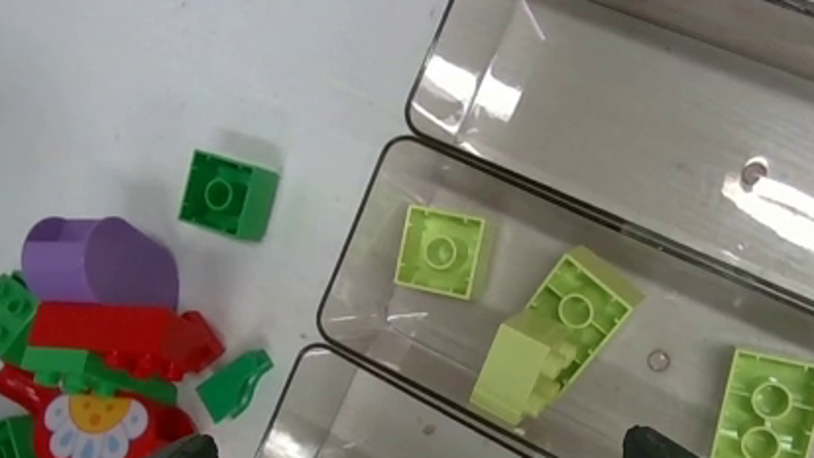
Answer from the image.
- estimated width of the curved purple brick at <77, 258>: 0.03 meters
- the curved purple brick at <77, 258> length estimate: 0.06 meters
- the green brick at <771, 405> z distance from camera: 0.27 meters
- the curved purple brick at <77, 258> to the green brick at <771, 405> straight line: 0.27 meters
